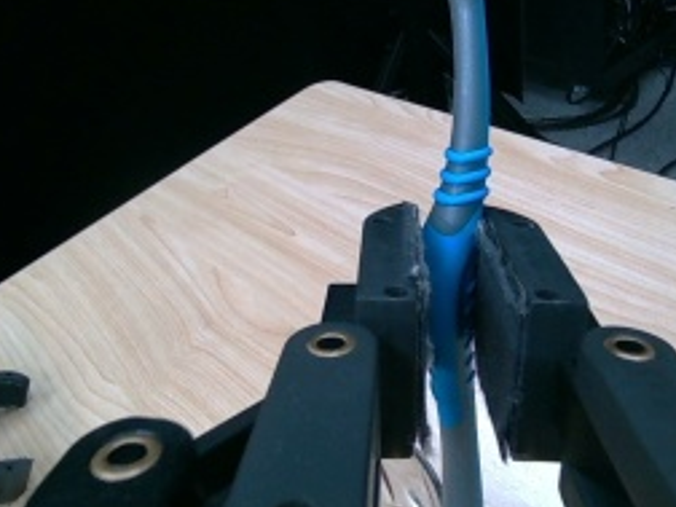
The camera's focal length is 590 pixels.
> Estimate the camera's range to the surface at (71,395).
That's 37.7 cm.
> i need the depth for the surface at (602,223)
35.2 cm.
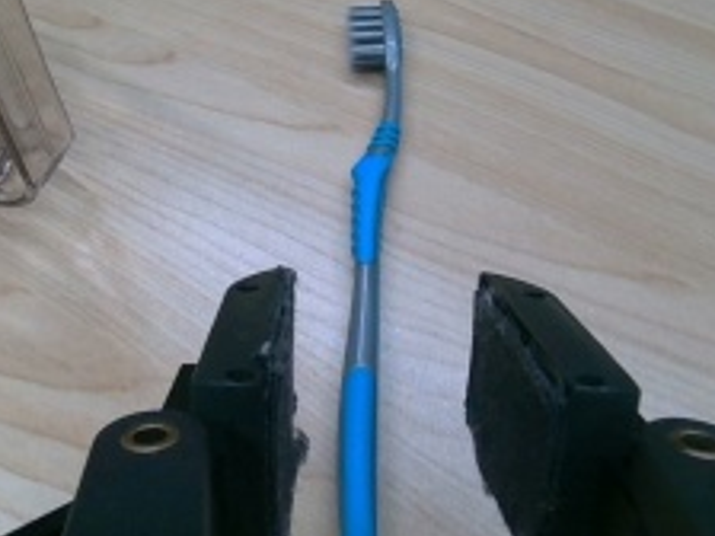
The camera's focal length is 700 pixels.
> Estimate the camera's range to the surface at (164,512).
That's 5.9 cm.
> i need the depth for the surface at (652,68)
24.2 cm.
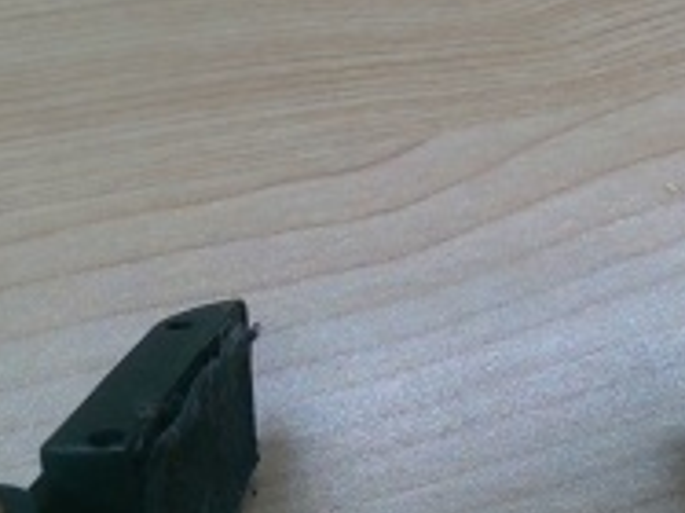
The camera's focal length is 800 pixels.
> Estimate the camera's range to the surface at (474,174).
That's 13.6 cm.
> i need the depth for the surface at (467,126)
14.2 cm.
